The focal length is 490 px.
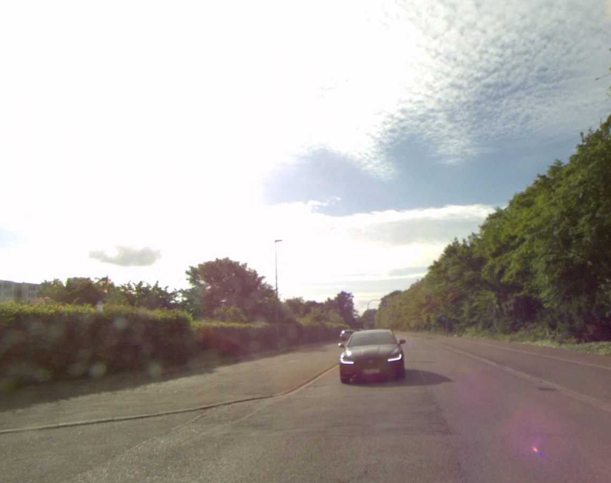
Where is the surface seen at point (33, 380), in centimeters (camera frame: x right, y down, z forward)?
(-722, 386, 1410)

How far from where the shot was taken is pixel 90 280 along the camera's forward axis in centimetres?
6260

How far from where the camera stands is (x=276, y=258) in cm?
3765

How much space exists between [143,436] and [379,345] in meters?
8.74

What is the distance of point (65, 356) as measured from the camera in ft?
49.7

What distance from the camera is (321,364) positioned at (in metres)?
22.7

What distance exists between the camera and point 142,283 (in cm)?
4413

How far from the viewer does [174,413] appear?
978 centimetres

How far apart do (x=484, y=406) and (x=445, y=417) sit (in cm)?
158

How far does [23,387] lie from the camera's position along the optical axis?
44.6ft

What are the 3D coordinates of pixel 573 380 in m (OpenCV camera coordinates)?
(8.08, 4.09, 13.10)

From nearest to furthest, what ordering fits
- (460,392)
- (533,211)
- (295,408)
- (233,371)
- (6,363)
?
1. (295,408)
2. (460,392)
3. (6,363)
4. (233,371)
5. (533,211)

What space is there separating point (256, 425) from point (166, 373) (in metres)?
11.8

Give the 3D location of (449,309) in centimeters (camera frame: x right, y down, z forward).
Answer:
(2161, 997, 6902)

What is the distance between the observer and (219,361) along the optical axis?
25490 millimetres

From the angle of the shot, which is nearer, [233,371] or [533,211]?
[233,371]

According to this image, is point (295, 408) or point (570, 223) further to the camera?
point (570, 223)

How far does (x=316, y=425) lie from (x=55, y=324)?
1029 cm

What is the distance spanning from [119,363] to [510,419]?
554 inches

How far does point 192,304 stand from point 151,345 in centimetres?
3749

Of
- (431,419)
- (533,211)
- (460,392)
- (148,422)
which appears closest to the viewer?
(431,419)

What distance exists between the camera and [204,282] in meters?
54.4

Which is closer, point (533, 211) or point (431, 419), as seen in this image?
point (431, 419)
